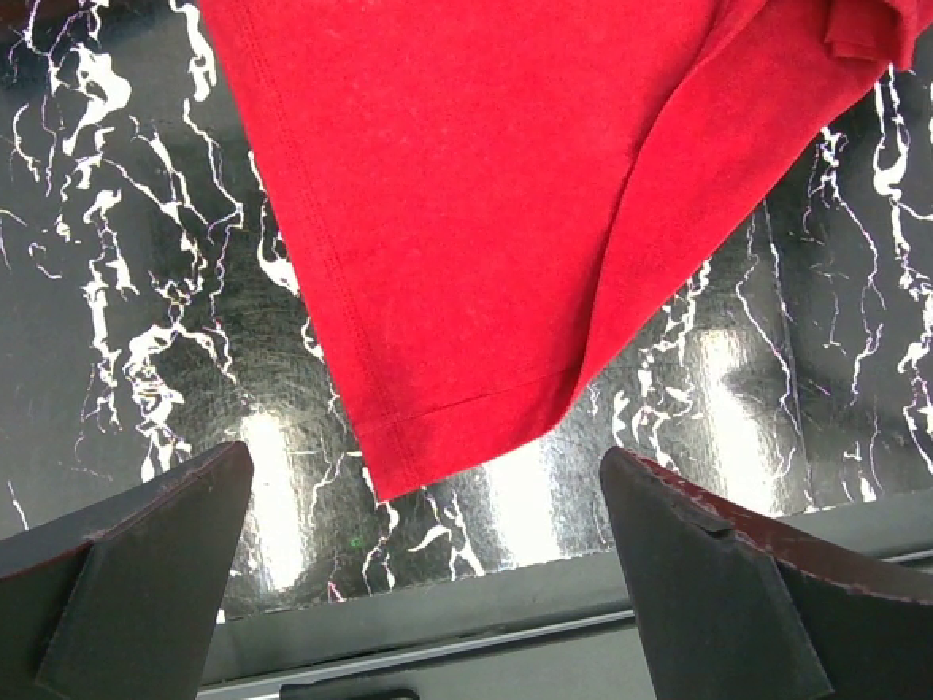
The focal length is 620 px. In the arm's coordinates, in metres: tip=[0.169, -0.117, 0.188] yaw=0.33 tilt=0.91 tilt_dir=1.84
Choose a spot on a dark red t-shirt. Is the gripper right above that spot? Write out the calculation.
Dark red t-shirt: at (500, 178)
Spot straight below the gripper: (404, 438)
Error right in the picture ≈ 0.050 m
Error up in the picture ≈ 0.140 m
Picture right, in the arm's axes = (cos(yaw), sin(yaw)) = (cos(0.33), sin(0.33)) = (0.946, 0.324)
Picture up, in the arm's axes = (-sin(yaw), cos(yaw)) = (-0.324, 0.946)
Move = error right × picture right + error up × picture up = 0.050 × (0.946, 0.324) + 0.140 × (-0.324, 0.946) = (0.002, 0.149) m
Goal = tip + move = (0.169, -0.117) + (0.002, 0.149) = (0.171, 0.032) m
Length of the move = √(0.002² + 0.149²) = 0.149 m
Lined up (within 0.02 m)? 0.149 ≥ 0.02, so no
